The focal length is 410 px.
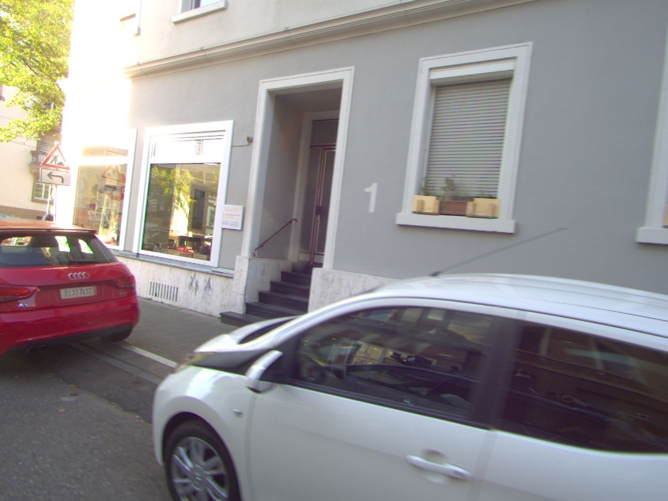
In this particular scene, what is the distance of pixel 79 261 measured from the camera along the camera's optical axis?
14.3 ft

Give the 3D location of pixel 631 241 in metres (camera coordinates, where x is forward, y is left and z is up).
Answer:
(4.11, -3.02, 0.09)

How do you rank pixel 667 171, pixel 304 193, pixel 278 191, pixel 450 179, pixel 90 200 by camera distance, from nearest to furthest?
pixel 667 171 < pixel 450 179 < pixel 278 191 < pixel 304 193 < pixel 90 200

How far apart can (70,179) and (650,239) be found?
1082 centimetres

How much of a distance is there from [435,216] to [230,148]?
12.9 feet

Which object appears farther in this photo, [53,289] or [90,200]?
[90,200]

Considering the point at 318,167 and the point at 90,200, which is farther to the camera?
the point at 90,200

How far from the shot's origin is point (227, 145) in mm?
7359

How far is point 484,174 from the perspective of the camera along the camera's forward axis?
5.06 meters

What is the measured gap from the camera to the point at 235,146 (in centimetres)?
724

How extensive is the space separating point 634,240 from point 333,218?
3.67 metres

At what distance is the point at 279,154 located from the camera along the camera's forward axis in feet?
24.0

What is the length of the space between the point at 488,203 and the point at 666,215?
1.70 metres

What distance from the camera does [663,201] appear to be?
4007 mm

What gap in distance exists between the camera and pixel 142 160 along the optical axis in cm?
860

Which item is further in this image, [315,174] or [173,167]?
[173,167]

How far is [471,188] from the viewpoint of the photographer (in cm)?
515

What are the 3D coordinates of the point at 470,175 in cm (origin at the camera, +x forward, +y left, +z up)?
(518, -172, 91)

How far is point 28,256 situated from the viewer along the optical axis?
5.09m

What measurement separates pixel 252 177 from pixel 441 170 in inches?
126

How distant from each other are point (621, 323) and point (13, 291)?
15.4 feet

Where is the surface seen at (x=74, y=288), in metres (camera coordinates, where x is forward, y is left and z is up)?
(4.23, 2.62, -0.37)

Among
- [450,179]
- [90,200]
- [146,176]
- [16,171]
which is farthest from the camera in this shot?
[90,200]
